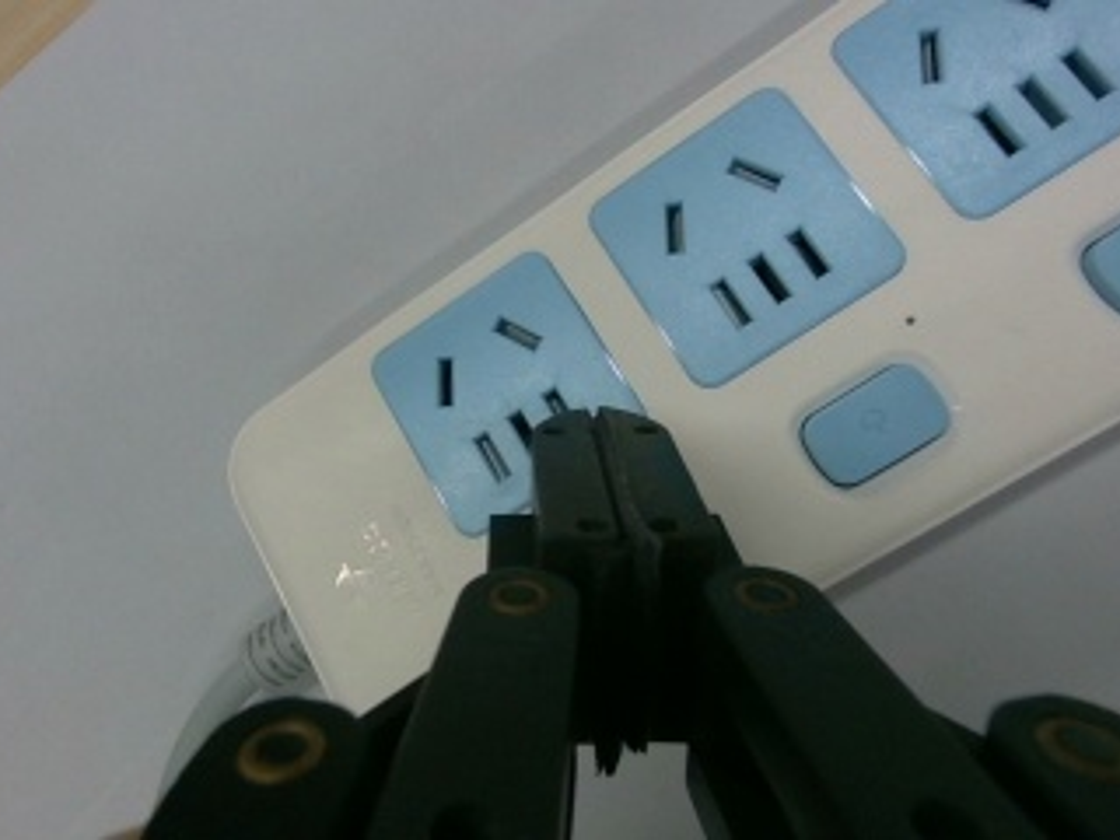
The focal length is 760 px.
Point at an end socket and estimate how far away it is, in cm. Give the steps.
Pixel: (481, 372)
Endpoints: (414, 453), (595, 332)
Size in the image = √((595 − 414)² + (453 − 332)²) = 218 px
True size ≈ 3.4 cm
Distance from the camera = focal length × true size / size in the image = 760 × 3.4 / 218 = 11.9 cm
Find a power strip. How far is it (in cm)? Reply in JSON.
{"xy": [995, 351], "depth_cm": 10.0}
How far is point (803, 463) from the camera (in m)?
0.105
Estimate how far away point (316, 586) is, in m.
0.123
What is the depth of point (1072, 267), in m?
0.099
